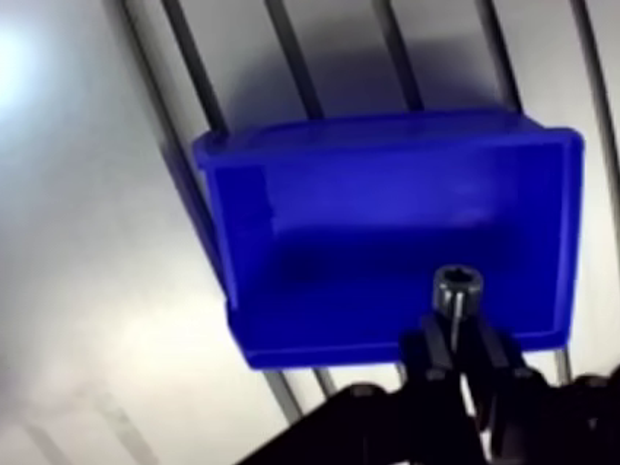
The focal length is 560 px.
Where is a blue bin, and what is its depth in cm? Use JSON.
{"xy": [359, 200], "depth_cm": 29.6}
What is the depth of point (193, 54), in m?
0.268
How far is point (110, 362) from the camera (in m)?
0.335
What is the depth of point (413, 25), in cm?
25.7
